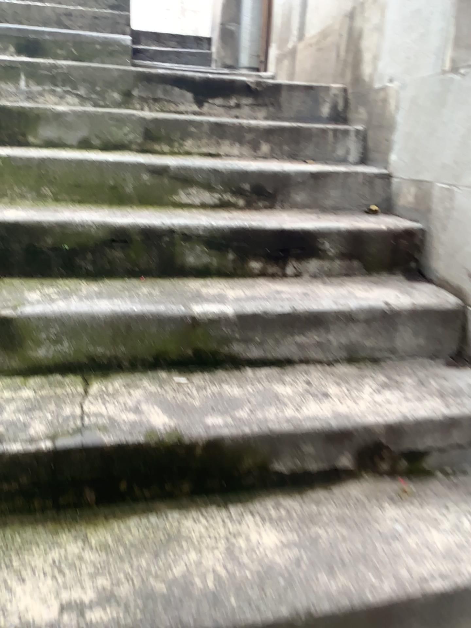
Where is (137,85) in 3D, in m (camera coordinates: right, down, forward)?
(-0.43, -0.98, 2.31)

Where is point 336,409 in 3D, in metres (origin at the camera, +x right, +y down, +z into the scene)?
(0.24, 0.24, 1.22)

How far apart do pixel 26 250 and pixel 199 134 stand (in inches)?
35.6

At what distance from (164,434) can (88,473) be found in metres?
0.17

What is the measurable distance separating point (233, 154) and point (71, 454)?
4.59 feet

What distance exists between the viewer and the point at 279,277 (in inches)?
63.4

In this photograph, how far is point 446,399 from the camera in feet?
4.28

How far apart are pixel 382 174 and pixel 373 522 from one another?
1324mm

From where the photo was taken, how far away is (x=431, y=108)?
1.69 m

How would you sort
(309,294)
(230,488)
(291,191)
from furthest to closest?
(291,191) → (309,294) → (230,488)

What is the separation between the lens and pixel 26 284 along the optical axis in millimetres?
1411

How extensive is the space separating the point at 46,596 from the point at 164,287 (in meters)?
0.79

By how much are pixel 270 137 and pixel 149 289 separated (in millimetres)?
1046

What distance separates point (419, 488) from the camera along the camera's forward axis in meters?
1.21

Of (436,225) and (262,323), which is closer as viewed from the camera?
(262,323)

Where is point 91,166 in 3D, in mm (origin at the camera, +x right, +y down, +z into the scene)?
(-486, -475, 1761)

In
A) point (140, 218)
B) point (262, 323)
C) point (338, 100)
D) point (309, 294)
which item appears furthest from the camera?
point (338, 100)

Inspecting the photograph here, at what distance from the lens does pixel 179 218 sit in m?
1.65

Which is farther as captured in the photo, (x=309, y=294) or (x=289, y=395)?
(x=309, y=294)

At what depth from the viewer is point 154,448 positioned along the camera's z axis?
1072mm

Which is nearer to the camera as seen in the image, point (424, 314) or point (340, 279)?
point (424, 314)

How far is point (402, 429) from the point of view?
1.20 metres

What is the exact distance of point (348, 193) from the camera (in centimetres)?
196
